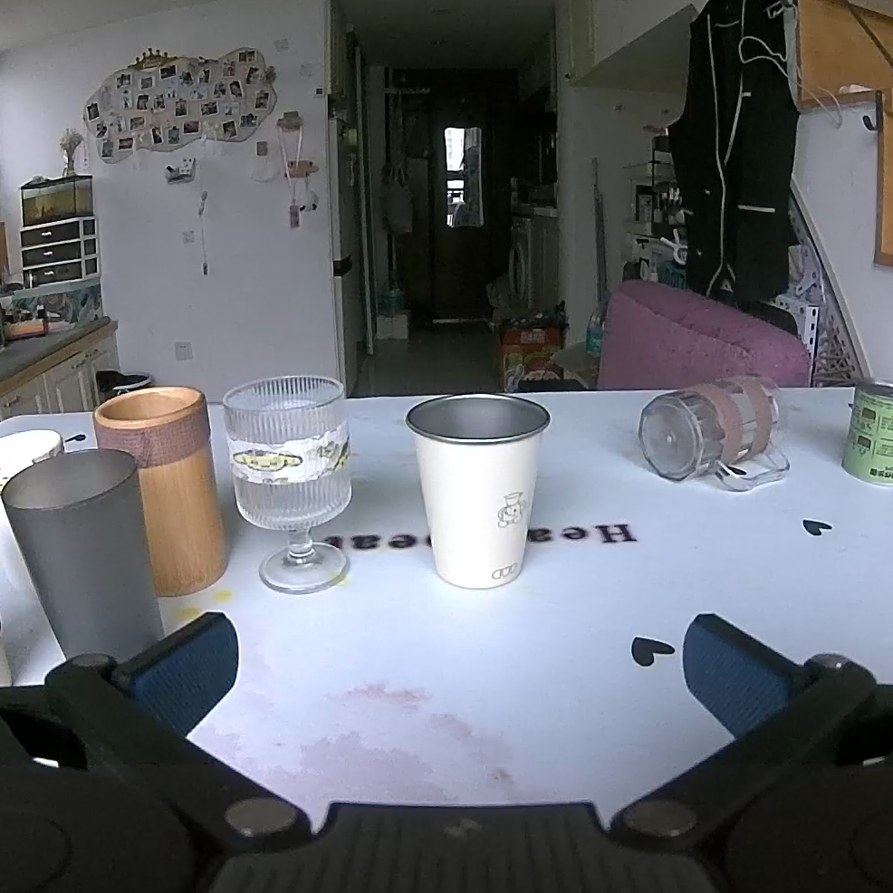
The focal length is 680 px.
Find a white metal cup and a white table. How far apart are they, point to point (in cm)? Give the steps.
White metal cup: pixel (479, 494), depth ≈ 36.9 cm
White table: pixel (869, 598), depth ≈ 36.5 cm
Difference across the image ≈ 25.8 cm
Depth difference = 36.9 − 36.5 = 0.4 cm
Straight-line distance = √(difference across the image² + depth difference²) = √(25.8² + 0.4²) = 25.8 cm
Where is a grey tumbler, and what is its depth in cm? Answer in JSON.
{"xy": [81, 552], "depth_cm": 27.3}
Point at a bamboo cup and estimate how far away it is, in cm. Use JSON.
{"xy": [163, 489], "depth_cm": 36.1}
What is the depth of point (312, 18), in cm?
237.1
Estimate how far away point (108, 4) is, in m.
2.035
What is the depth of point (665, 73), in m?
1.981
